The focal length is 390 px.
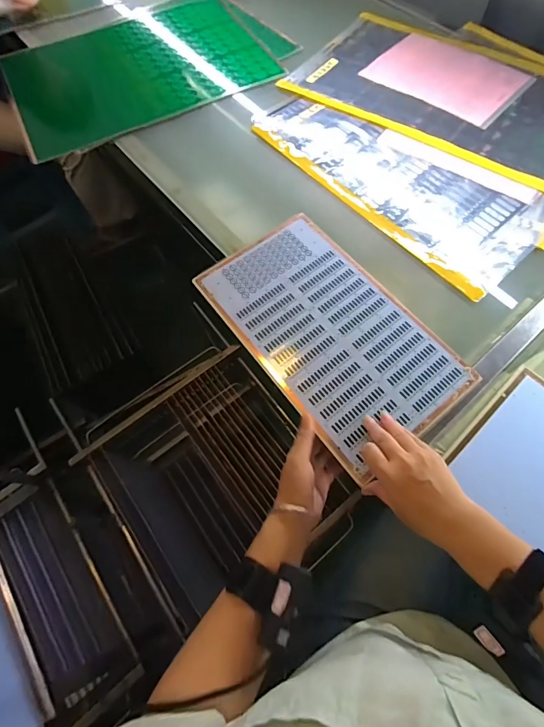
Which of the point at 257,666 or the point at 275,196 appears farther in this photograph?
the point at 275,196

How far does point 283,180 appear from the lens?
2.260 feet

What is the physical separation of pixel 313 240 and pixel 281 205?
0.11m

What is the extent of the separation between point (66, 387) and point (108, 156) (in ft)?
2.63

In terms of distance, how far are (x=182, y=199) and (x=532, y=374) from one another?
63.9 cm

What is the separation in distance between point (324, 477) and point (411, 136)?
2.068 feet

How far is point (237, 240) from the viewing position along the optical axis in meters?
0.65

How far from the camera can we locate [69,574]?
757 millimetres

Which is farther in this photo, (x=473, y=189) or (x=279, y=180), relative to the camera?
(x=279, y=180)

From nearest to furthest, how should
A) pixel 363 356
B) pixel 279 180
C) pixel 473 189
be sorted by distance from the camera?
pixel 363 356 < pixel 473 189 < pixel 279 180

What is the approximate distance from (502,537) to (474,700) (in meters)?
0.14

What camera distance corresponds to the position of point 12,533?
77.2 centimetres

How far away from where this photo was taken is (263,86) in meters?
0.79

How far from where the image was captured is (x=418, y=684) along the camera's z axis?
0.27m

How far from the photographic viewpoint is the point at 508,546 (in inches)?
13.55

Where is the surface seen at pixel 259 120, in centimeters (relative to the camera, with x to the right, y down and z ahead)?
(-2.1, -49.2, 74.5)

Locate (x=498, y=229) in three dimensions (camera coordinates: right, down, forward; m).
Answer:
(0.373, -0.223, 0.577)

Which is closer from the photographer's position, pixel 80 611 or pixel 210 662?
pixel 210 662

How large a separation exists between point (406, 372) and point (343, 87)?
2.108 ft

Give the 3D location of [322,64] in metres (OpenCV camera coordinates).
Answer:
(0.115, -0.669, 0.800)

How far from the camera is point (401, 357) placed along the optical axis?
0.53 m

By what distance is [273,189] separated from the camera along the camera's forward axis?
68.4cm

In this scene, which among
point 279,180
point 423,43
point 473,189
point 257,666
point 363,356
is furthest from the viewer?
point 423,43
